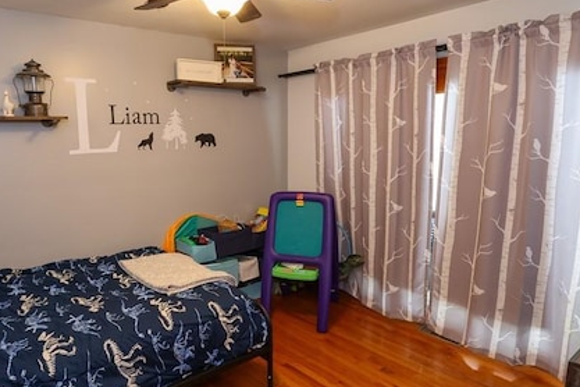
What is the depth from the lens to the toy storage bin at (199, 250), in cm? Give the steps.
Edge pixels: (176, 248), (216, 253)
True size across the line of sight ≈ 33.6 cm
Size in the image = √((216 - 176)² + (253 - 248)²) = 40 px
Focal length ≈ 380 px
Depth = focal length · true size / size in the image = 380 · 33.6 / 40 = 319.2 cm
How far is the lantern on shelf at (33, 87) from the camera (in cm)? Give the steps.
Edge pixels: (30, 59), (46, 116)
True size across the line of sight ≈ 39.0 cm
Size in the image = √((46 - 30)² + (116 - 59)²) = 59 px
Depth = focal length · true size / size in the image = 380 · 39.0 / 59 = 251.2 cm
